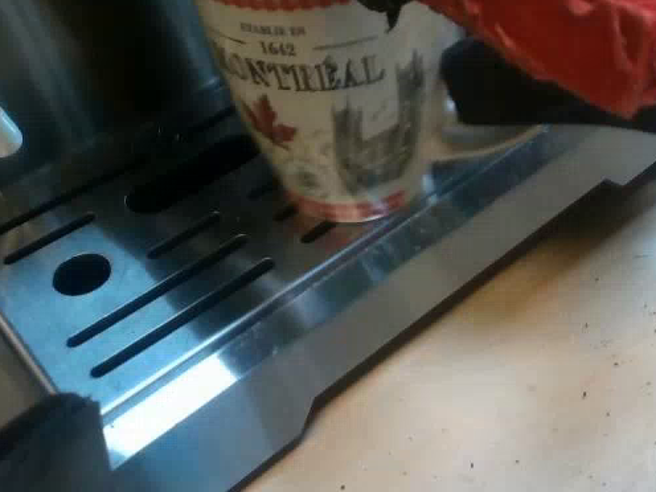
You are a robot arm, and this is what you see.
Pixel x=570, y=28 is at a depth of 4 in.
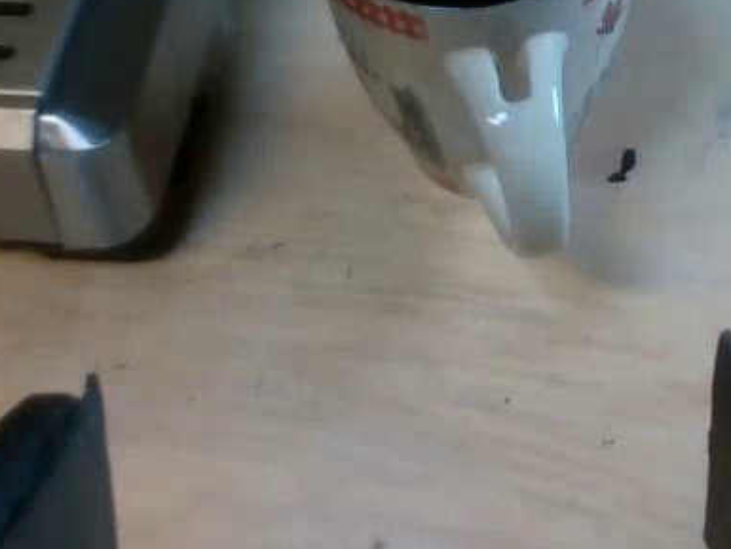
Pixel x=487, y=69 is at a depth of 10 in.
